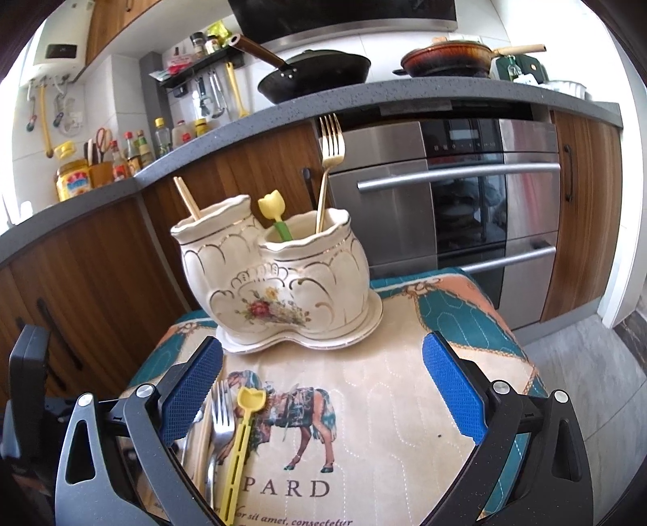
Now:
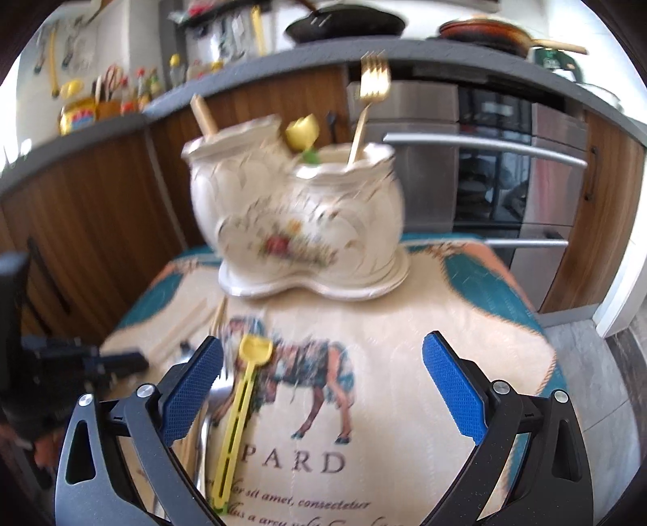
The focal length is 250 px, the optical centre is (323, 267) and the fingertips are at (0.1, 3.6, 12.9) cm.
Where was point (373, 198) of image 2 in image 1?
[335, 260]
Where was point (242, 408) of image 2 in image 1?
[242, 447]
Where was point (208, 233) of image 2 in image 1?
[202, 302]
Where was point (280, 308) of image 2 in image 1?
[271, 361]
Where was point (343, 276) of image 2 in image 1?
[319, 331]
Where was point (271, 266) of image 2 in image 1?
[258, 327]
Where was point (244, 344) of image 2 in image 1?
[241, 394]
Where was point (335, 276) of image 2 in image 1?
[313, 332]
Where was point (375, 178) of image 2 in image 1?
[335, 242]
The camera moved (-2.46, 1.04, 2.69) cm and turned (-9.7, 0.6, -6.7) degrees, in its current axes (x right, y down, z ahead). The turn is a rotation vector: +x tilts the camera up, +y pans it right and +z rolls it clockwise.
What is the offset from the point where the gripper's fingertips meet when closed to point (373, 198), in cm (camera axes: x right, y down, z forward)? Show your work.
Match in image 1: (335, 260)
Lens distortion: too large to triangulate
Estimated depth ≈ 15.7 cm
Right of the camera ≈ 3.2 cm
Down from the camera ≈ -4.5 cm
From the fingertips = (right, down, depth) − fingertips = (3.2, -4.5, 15.7) − (0.1, 3.6, 12.9) = (3.1, -8.1, 2.8) cm
Between the fingers? no
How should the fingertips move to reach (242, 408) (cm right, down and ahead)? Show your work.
Match in image 1: (242, 447)
Lens distortion: too large to triangulate
Estimated depth ≈ 13.8 cm
Right of the camera ≈ -5.3 cm
Down from the camera ≈ 9.2 cm
From the fingertips = (right, down, depth) − fingertips = (-5.3, 9.2, 13.8) − (0.1, 3.6, 12.9) = (-5.4, 5.6, 0.9) cm
Between the fingers? no
